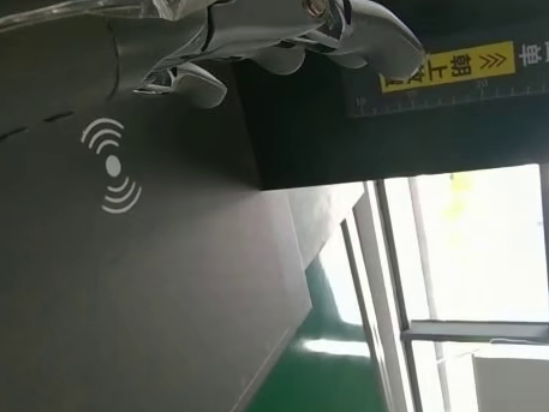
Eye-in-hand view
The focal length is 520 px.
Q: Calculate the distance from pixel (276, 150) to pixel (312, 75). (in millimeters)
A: Looks like 72 millimeters.
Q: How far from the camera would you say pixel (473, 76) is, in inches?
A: I'd say 13.7 inches.
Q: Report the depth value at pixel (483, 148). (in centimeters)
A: That's 36.3 centimeters.
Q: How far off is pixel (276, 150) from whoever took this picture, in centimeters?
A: About 43.5 centimeters from the camera.
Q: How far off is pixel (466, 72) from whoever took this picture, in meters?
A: Close to 0.349 meters.
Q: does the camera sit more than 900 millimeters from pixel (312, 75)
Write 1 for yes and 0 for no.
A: 0
